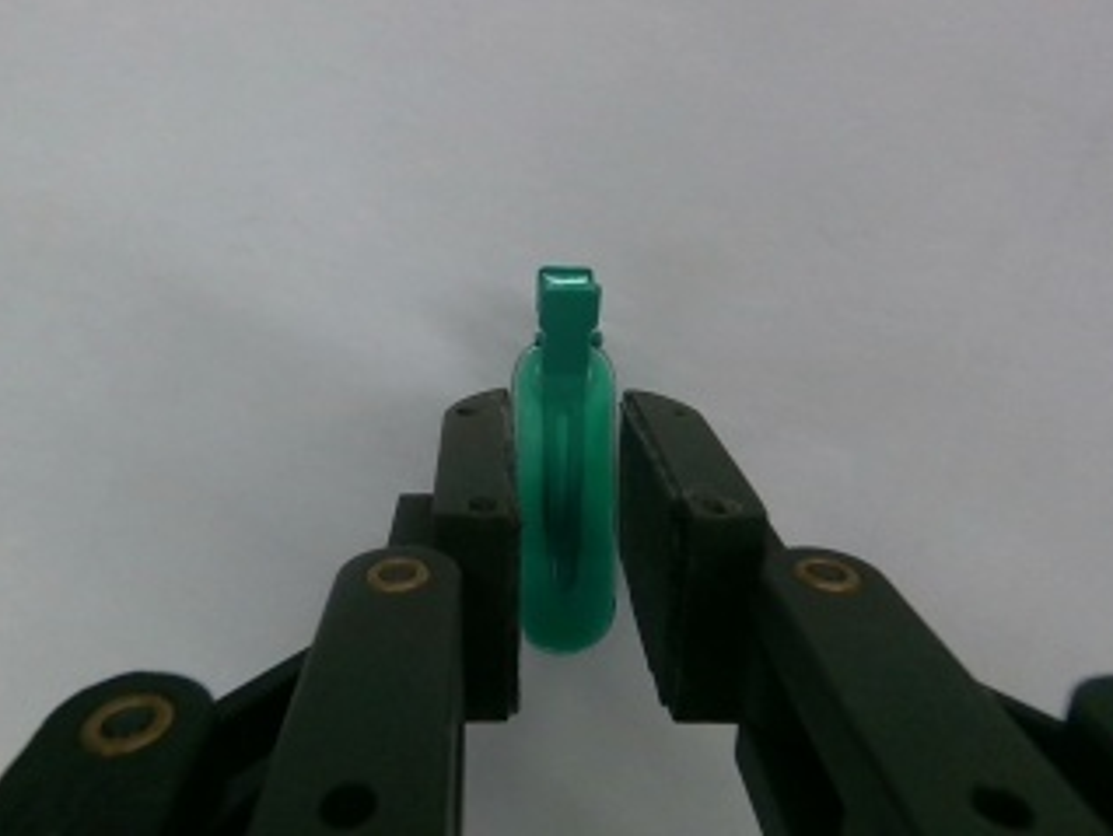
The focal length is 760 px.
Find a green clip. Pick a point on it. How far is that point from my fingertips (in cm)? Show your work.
Where the fingertips would meet: at (566, 460), depth: about 11.2 cm
Green clip: at (568, 505), depth: about 9.6 cm
Ahead = object depth - fingertip depth = 9.6 - 11.2 = -1.6 cm
Right of the fingertips: about -0.1 cm
Down from the fingertips: about 0.5 cm
Total distance = sqrt(ahead^2 + right^2 + down^2) = sqrt((-1.6)^2 + (-0.1)^2 + 0.5^2) = 1.7 cm
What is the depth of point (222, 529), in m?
0.133
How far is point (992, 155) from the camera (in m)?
0.127
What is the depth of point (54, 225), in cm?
13.4
